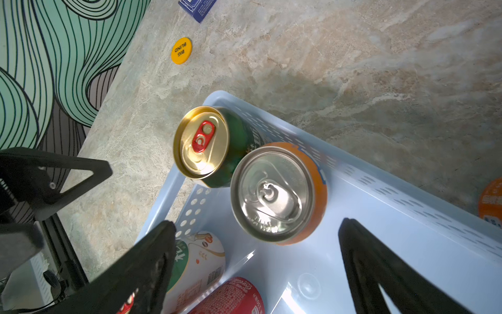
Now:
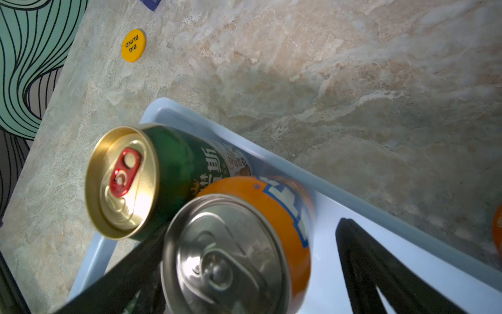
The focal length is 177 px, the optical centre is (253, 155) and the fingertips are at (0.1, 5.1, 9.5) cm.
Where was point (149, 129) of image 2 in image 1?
[219, 109]
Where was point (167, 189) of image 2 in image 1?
[232, 148]
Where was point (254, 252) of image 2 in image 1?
[292, 182]
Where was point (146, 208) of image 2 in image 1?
[218, 159]
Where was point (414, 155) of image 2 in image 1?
[416, 146]
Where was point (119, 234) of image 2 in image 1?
[197, 176]
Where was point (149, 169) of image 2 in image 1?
[222, 134]
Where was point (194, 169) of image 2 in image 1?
[247, 140]
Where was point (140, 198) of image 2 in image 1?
[213, 153]
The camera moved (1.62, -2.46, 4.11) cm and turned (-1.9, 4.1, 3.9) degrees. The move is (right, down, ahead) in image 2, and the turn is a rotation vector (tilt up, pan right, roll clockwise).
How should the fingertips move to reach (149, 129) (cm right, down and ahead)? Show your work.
In image 1: (219, 109)
Lens distortion: small
With the camera's turn undone = (219, 109) rotated by (1.9, -4.1, -3.9) degrees = (202, 105)
Parallax in x = 202 - 149 = 53 px
Pixels from centre = 202 - 253 = -51 px
Depth = (focal length * move right - pixels from centre * move ahead) / parallax = (177 * 1.62 - (-51) * 4.11) / 53 = (286.74 - (-209.61)) / 53 = 496.35 / 53 = 9.4 cm
Right of the camera = (x - centre x) * depth / focal length = (149 - 253) * 9.4 / 177 = -5.5 cm
Down from the camera = (y - centre y) * depth / focal length = (129 - 155) * 9.4 / 177 = -1.4 cm
Offset = (right, down, depth) - fingertips = (-5.5, -1.4, 9.4) - (0.1, 5.1, 9.5) = (-5.6, -6.5, -0.1) cm
Between the fingers? no
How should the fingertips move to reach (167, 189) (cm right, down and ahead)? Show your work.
In image 1: (232, 148)
Lens distortion: small
With the camera's turn undone = (232, 148) rotated by (1.9, -4.1, -3.9) degrees = (218, 144)
Parallax in x = 218 - 167 = 51 px
Pixels from centre = 218 - 253 = -35 px
Depth = (focal length * move right - pixels from centre * move ahead) / parallax = (177 * 1.62 - (-35) * 4.11) / 51 = (286.74 - (-143.85)) / 51 = 430.59 / 51 = 8.4 cm
Right of the camera = (x - centre x) * depth / focal length = (167 - 253) * 8.4 / 177 = -4.1 cm
Down from the camera = (y - centre y) * depth / focal length = (189 - 155) * 8.4 / 177 = 1.6 cm
Offset = (right, down, depth) - fingertips = (-4.1, 1.6, 8.4) - (0.1, 5.1, 9.5) = (-4.2, -3.5, -1.1) cm
Between the fingers? no
